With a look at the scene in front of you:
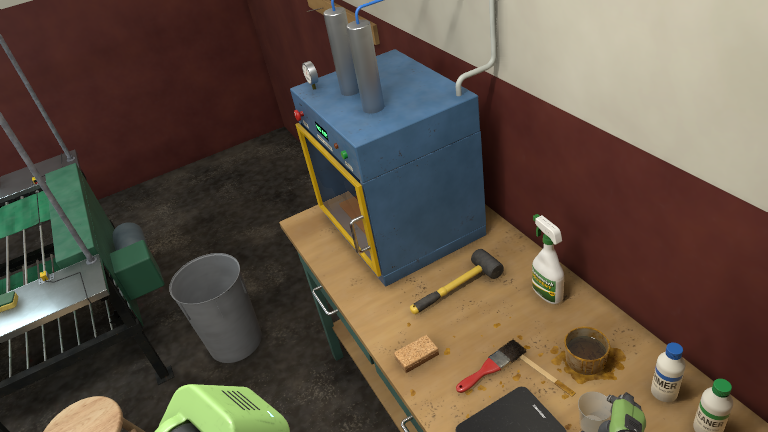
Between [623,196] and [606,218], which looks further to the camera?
[606,218]

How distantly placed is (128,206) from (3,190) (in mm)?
1118

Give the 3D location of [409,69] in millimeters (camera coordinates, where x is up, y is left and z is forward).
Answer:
(467, -81, 1844)

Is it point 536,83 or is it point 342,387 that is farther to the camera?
point 342,387

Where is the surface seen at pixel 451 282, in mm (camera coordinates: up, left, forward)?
(-205, -208, 1782)

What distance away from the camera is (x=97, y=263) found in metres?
2.30

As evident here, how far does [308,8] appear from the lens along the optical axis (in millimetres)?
2912

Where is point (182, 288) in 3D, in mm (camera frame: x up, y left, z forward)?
(-337, 935, 2685)

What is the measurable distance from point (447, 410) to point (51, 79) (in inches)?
132.76

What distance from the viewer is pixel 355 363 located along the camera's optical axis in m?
2.40

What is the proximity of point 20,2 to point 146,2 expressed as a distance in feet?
2.25

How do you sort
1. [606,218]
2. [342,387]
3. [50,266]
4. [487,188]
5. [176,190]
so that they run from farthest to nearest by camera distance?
[176,190] > [50,266] > [342,387] > [487,188] > [606,218]

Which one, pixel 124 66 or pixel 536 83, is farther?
pixel 124 66

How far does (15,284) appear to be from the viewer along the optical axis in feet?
9.60

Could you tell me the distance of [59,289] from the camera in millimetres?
2209

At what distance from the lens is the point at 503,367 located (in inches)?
60.46

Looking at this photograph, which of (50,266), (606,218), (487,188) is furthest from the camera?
(50,266)

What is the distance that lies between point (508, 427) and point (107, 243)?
2098 millimetres

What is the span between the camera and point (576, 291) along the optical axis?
171.5 centimetres

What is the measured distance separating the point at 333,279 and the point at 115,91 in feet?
8.86

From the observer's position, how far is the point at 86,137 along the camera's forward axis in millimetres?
3878

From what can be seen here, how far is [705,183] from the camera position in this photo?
120.1cm

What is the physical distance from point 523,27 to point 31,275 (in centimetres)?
273.1
